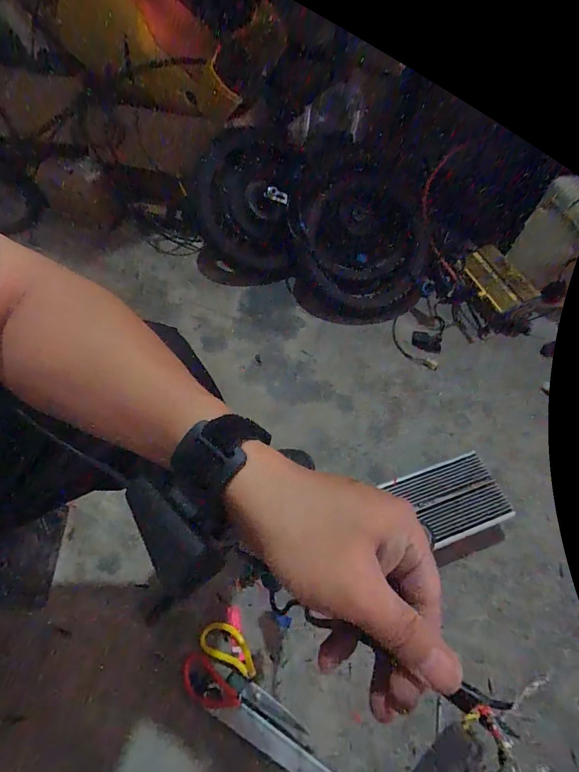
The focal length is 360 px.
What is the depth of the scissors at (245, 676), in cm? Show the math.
Edges: (223, 620), (304, 747)
True size across the view ≈ 24.1 cm
Size in the image = √((304 - 223)² + (747 - 620)²) = 151 px
Depth = focal length × true size / size in the image = 360 × 24.1 / 151 = 57.5 cm
